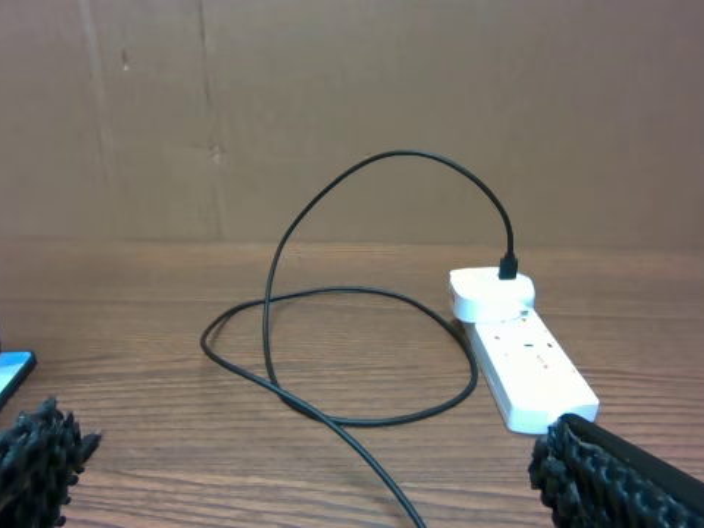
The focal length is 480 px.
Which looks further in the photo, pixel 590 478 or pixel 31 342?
pixel 31 342

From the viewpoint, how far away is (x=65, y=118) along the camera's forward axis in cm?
57.3

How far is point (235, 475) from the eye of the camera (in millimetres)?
304

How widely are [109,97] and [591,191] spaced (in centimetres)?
60.7

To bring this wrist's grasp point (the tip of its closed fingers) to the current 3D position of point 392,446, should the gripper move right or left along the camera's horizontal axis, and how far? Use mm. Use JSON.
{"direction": "right", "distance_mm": 34}

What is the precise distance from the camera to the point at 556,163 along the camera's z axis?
1.942 ft

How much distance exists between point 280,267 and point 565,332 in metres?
0.313

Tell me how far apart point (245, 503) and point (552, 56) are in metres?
0.538

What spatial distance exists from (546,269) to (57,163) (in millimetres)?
630

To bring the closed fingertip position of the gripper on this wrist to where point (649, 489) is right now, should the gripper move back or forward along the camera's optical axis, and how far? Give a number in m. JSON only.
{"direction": "back", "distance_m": 0.023}

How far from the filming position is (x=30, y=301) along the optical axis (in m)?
0.491

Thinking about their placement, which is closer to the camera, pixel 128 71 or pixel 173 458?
pixel 173 458

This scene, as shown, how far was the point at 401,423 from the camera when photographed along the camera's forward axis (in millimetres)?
350

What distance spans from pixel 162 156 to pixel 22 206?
222mm

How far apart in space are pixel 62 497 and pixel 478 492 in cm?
27.1

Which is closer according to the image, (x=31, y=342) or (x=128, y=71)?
(x=31, y=342)

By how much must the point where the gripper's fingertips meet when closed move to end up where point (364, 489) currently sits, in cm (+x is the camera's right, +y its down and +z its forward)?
(1.4, 10.7, 20.4)

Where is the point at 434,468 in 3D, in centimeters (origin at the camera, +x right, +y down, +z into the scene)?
(5.4, 13.4, 31.5)

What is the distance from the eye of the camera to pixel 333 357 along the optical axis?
42.0cm

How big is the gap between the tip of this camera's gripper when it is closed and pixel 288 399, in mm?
288

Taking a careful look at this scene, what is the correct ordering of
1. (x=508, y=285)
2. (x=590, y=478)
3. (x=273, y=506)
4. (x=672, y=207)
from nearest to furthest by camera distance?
(x=590, y=478)
(x=273, y=506)
(x=508, y=285)
(x=672, y=207)

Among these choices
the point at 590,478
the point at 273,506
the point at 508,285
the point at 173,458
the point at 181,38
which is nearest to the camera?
the point at 590,478

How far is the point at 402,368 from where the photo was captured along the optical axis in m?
0.407

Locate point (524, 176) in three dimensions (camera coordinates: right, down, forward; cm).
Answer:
(21.0, -10.7, 59.9)

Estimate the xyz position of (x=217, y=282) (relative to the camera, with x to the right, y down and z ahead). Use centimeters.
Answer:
(-15.4, 2.1, 53.5)

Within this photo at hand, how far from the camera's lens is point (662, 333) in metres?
0.460

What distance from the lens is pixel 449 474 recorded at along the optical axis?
1.023 feet
